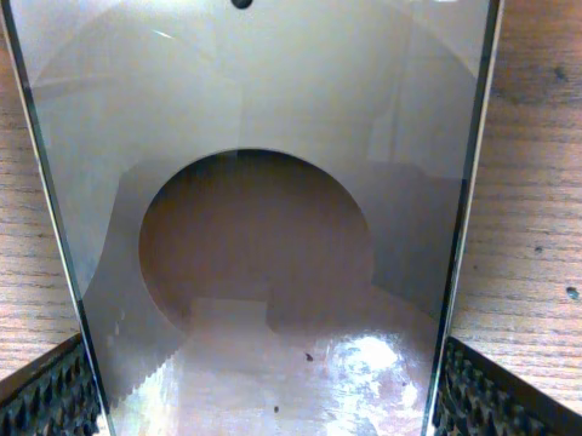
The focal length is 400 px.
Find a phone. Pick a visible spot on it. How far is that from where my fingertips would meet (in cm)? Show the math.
Where the fingertips would meet: at (273, 357), depth ≈ 9.5 cm
Phone: at (256, 126), depth ≈ 6.7 cm
Forward = object depth - fingertip depth = 6.7 - 9.5 = -2.8 cm
Right of the fingertips ≈ -0.3 cm
Down from the fingertips ≈ -4.9 cm
Straight-line distance = √(forward² + right² + down²) = √((-2.8)² + (-0.3)² + (-4.9)²) = 5.7 cm
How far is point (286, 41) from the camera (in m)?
0.061
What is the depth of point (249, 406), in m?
0.090
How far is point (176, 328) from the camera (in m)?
0.083
